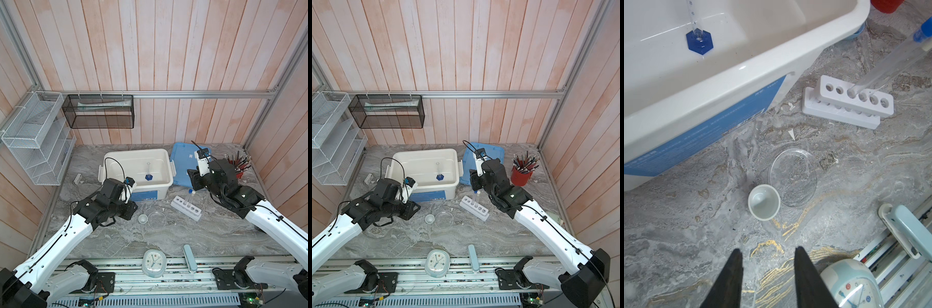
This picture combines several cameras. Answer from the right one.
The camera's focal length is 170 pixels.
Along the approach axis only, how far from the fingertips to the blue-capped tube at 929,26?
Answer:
Estimated 6.1 inches.
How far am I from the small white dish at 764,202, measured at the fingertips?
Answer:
That's about 6.6 inches.
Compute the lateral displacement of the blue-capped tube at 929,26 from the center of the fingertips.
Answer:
Estimate: 6.7 inches to the right.
